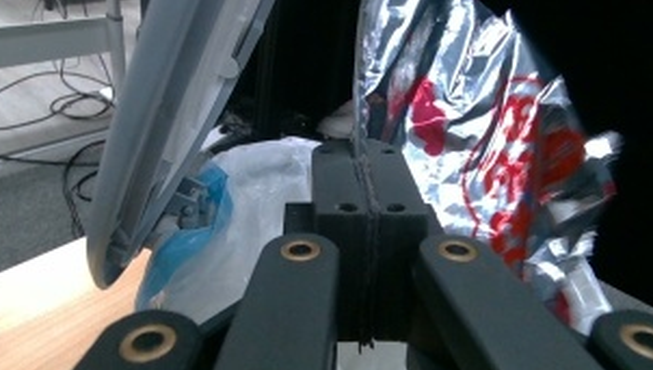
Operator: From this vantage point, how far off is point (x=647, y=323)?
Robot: 0.062 m.
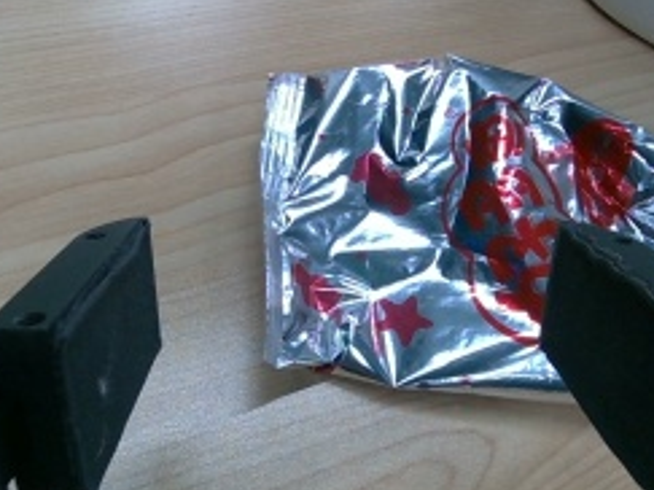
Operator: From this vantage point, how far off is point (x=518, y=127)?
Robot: 0.167 m.
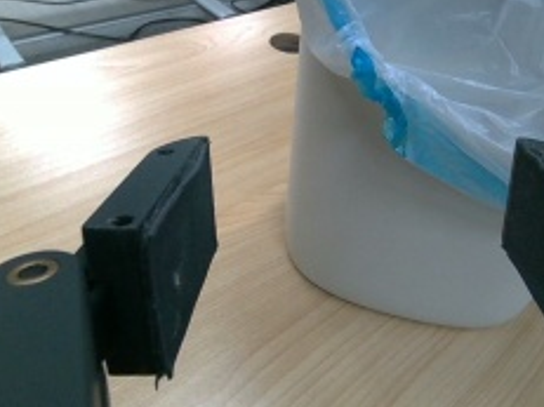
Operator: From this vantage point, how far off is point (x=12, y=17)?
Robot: 1.858 m.
